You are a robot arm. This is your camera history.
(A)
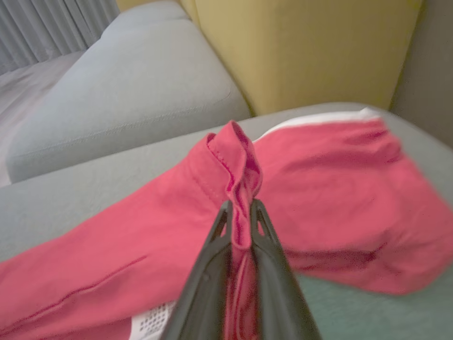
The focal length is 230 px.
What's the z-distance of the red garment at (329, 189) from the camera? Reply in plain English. Looks like 0.176 meters.
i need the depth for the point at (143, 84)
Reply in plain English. Its depth is about 0.583 meters.
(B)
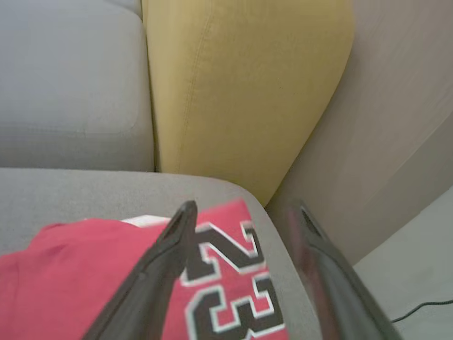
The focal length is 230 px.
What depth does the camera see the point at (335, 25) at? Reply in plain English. Close to 0.363 meters.
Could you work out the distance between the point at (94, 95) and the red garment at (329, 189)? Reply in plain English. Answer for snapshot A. 0.597 meters
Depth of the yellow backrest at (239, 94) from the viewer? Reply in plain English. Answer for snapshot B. That's 0.390 meters.
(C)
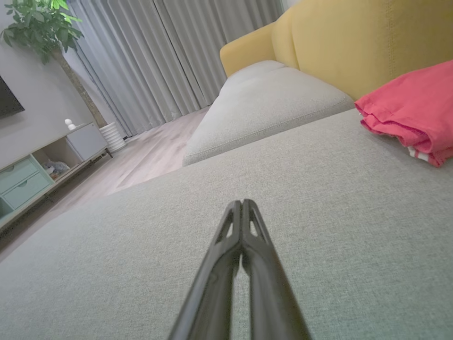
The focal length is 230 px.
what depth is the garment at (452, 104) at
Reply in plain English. Depth: 0.220 meters.
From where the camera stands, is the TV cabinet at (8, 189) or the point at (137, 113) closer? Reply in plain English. the TV cabinet at (8, 189)
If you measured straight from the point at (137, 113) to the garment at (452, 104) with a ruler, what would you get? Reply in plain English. About 4.119 meters.
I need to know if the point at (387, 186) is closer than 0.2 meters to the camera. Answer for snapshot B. No
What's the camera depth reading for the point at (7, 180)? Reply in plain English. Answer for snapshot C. Estimated at 1.838 meters.
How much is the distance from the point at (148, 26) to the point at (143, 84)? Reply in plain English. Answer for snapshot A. I'd say 0.784 meters.
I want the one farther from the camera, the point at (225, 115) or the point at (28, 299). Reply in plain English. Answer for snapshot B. The more distant is the point at (225, 115).
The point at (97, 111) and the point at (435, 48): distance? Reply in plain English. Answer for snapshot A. 0.678 meters
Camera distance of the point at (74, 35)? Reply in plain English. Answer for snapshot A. 2.937 meters or so.
